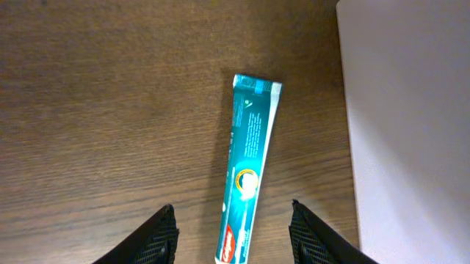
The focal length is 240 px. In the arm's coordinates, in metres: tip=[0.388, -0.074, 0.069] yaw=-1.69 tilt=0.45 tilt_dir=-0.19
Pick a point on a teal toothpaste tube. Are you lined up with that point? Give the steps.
Teal toothpaste tube: pixel (257, 92)
Where the gripper would land: (230, 183)
Gap right in the picture ≈ 0.018 m
Gap up in the picture ≈ 0.061 m
Picture right, in the arm's axes = (cos(yaw), sin(yaw)) = (cos(-1.69), sin(-1.69)) = (-0.119, -0.993)
Picture up, in the arm's axes = (-sin(yaw), cos(yaw)) = (0.993, -0.119)
Move = gap right × picture right + gap up × picture up = 0.018 × (-0.119, -0.993) + 0.061 × (0.993, -0.119) = (0.058, -0.025) m
New position = tip + move = (0.388, -0.074) + (0.058, -0.025) = (0.446, -0.099) m
Distance to move = √(0.058² + (-0.025)²) = 0.063 m
Lined up (within 0.02 m)? 0.063 ≥ 0.02, so no
